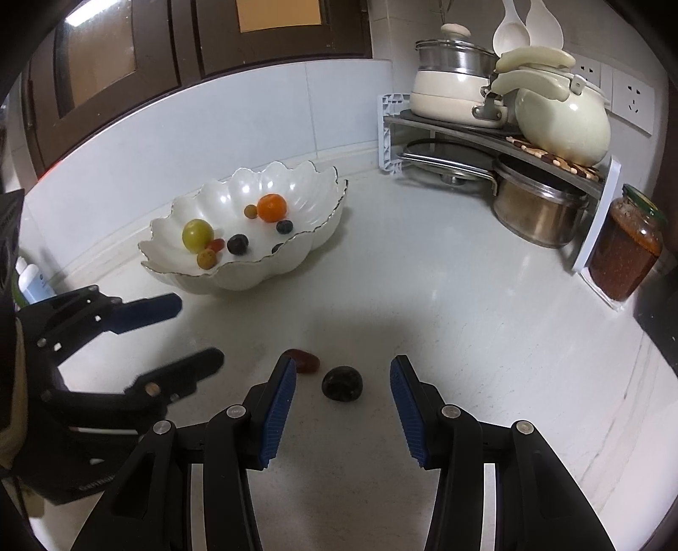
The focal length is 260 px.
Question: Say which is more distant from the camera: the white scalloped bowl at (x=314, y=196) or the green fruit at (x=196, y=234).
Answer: the white scalloped bowl

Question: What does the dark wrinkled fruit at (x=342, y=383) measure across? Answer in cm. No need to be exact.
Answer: approx. 3 cm

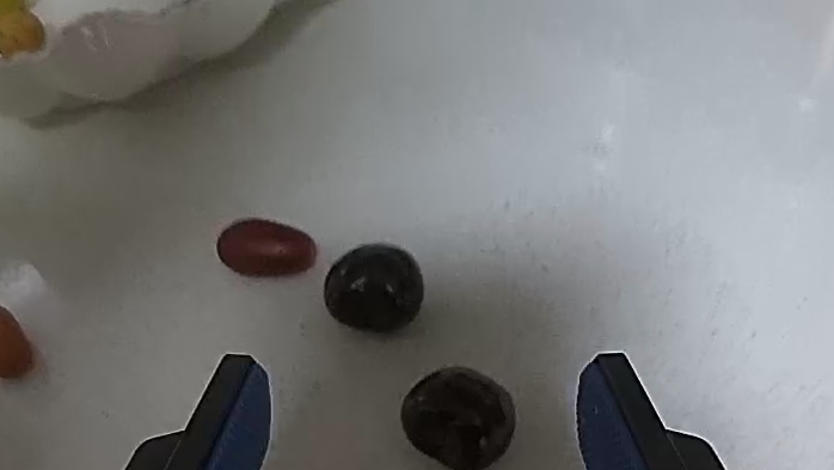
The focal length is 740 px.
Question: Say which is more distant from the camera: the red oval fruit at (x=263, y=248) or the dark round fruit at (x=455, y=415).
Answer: the red oval fruit

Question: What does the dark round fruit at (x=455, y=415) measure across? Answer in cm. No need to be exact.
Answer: approx. 3 cm

